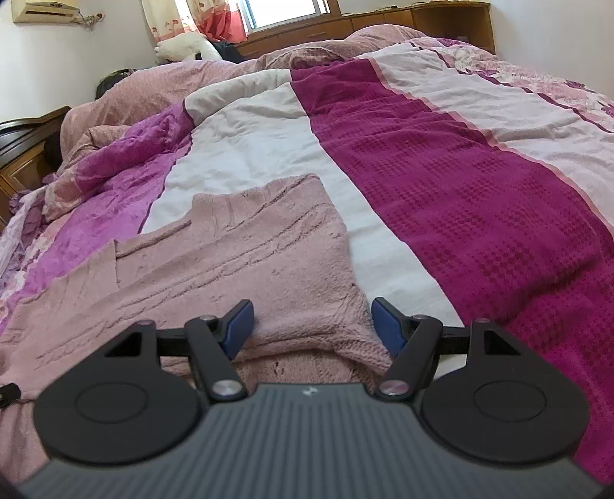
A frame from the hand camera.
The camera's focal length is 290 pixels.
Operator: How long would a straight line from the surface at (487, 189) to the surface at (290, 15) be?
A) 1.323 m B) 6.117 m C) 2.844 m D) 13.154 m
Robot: C)
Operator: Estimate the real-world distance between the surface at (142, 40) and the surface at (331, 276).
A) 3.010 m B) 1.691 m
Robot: A)
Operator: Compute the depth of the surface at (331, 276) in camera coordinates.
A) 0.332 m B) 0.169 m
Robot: B)
